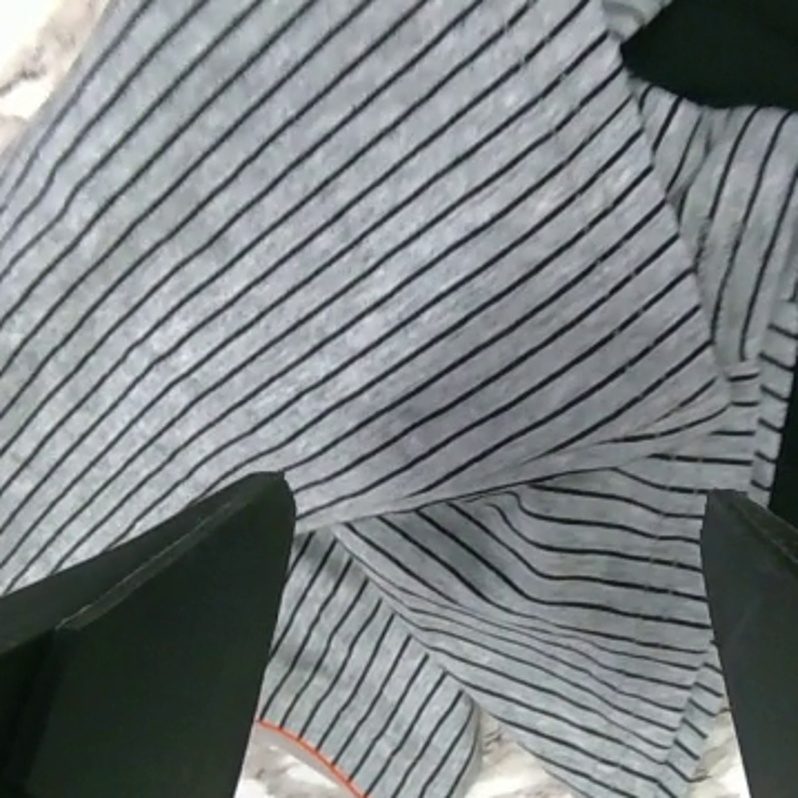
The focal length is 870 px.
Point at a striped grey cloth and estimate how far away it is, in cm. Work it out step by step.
Location: (347, 223)
Edge pixels: (25, 136), (769, 475)
Apparent size = sqrt((769 - 25)^2 + (475 - 136)^2) = 818 px
Actual size: about 16.5 cm
Depth = focal length * actual size / apparent size = 870 * 16.5 / 818 = 17.5 cm
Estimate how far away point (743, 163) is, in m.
0.16
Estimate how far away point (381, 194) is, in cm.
16.5
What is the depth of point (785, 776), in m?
0.10
